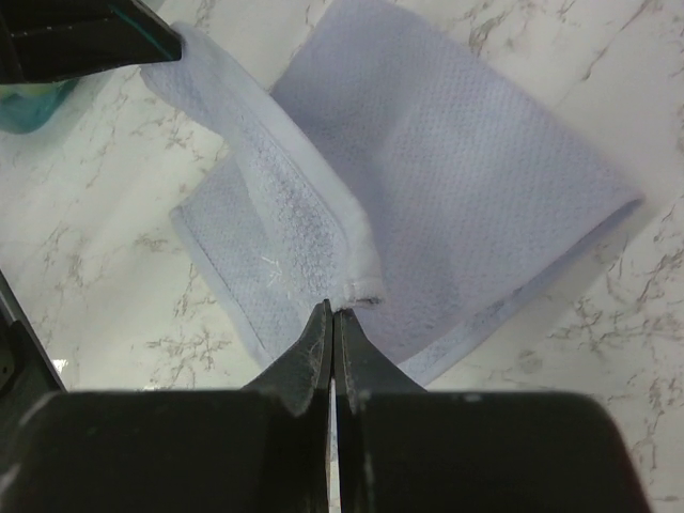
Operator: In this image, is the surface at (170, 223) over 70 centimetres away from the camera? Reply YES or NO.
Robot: NO.
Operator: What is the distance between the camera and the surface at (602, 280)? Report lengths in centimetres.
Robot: 22.4 centimetres, roughly.
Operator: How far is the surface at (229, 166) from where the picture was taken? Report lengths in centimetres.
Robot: 34.1 centimetres.
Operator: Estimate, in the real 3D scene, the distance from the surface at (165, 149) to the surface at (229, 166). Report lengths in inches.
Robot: Around 3.1 inches, point to point.
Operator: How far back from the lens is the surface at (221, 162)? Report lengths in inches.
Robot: I'd estimate 13.6 inches.
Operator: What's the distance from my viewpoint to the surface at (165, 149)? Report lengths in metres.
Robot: I'd estimate 0.374 metres.
